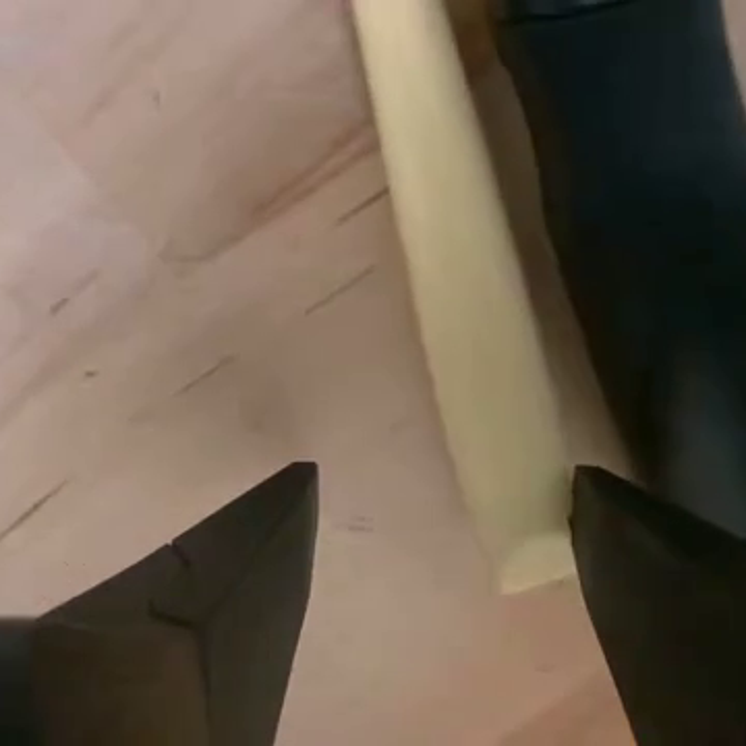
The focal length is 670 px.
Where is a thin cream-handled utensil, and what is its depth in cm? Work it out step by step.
Position in the image: (458, 311)
Endpoints: (413, 302), (524, 275)
Size in pixels = sqrt((524 - 413)^2 + (302 - 275)^2) = 114 px
True size ≈ 1.8 cm
Distance from the camera = focal length * true size / size in pixels = 670 * 1.8 / 114 = 10.6 cm
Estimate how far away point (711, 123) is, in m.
0.090
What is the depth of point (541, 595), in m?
0.131
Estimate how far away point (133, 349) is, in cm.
11.0
